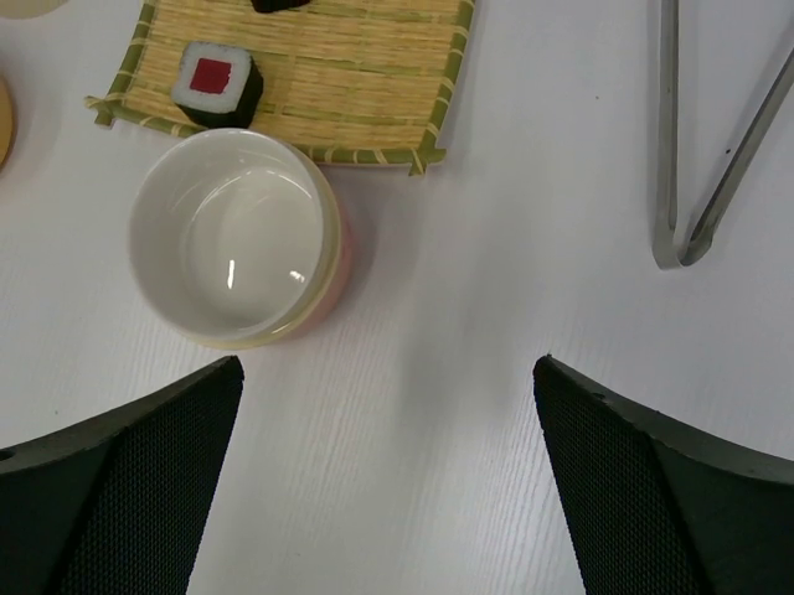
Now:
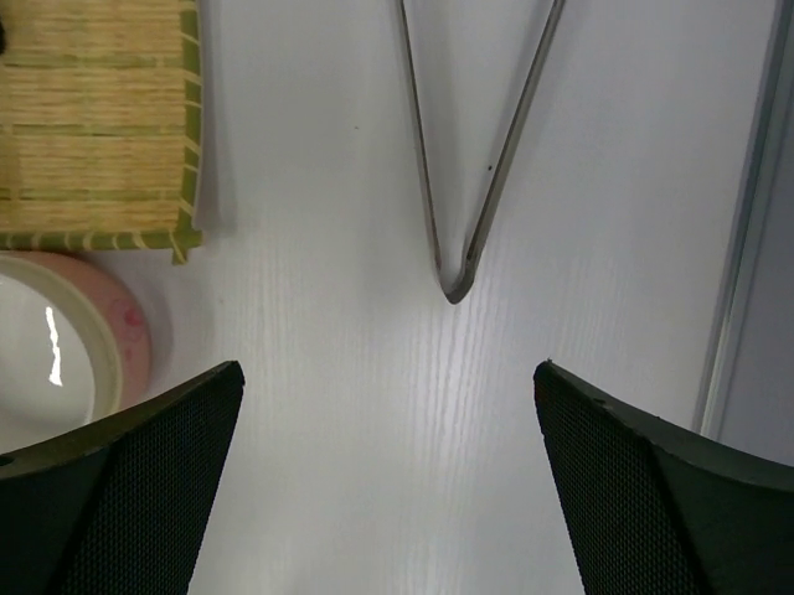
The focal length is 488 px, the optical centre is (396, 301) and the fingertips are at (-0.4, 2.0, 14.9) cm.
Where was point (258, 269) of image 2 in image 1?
[474, 209]
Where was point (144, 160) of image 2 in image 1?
[399, 94]
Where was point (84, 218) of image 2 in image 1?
[331, 136]
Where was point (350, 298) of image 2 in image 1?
[560, 253]
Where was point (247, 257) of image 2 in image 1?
[465, 197]
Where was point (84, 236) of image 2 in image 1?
[327, 150]
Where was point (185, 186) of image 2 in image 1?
[434, 114]
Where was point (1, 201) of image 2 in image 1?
[265, 113]
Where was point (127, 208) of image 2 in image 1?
[372, 131]
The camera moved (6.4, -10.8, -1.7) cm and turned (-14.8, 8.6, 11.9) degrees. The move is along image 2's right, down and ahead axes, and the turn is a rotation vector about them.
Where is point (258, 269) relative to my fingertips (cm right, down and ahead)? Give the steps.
In image 1: (474, 209)
Lens distortion: small
Corrected for the turn = (474, 209) rotated by (14.8, -8.6, -11.9) degrees = (368, 63)
Shift in y = 63 − 269 = -206 px
Pixels from centre = 63 − 301 = -238 px
Depth = (focal length × move down − pixels from centre × move ahead) ÷ shift = (488 × (-10.8) − (-238) × (-1.7)) ÷ (-206) = (-5270.4 − 404.6) ÷ (-206) = -5675 ÷ (-206) = 27.5 cm
Right of the camera = (x − centre x) × depth ÷ focal length = (258 − 396) × 27.5 ÷ 488 = -7.8 cm
Down from the camera = (y − centre y) × depth ÷ focal length = (269 − 301) × 27.5 ÷ 488 = -1.8 cm
From the fingertips = (right, down, depth) − fingertips = (-7.8, -1.8, 27.5) − (-0.4, 2.0, 14.9) = (-7.4, -3.8, 12.6) cm
Between the fingers? no
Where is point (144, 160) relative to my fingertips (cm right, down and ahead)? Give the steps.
In image 1: (399, 94)
Lens distortion: small
Corrected for the turn = (399, 94) rotated by (14.8, -8.6, -11.9) degrees = (254, -69)
Shift in y = -69 − 160 = -229 px
Pixels from centre = -69 − 301 = -370 px
Depth = (focal length × move down − pixels from centre × move ahead) ÷ shift = (488 × (-10.8) − (-370) × (-1.7)) ÷ (-229) = (-5270.4 − 629) ÷ (-229) = -5899.4 ÷ (-229) = 25.8 cm
Right of the camera ≈ -13.5 cm
Down from the camera ≈ -7.6 cm
From the fingertips = (right, down, depth) − fingertips = (-13.5, -7.6, 25.8) − (-0.4, 2.0, 14.9) = (-13.1, -9.6, 10.9) cm
Between the fingers? no
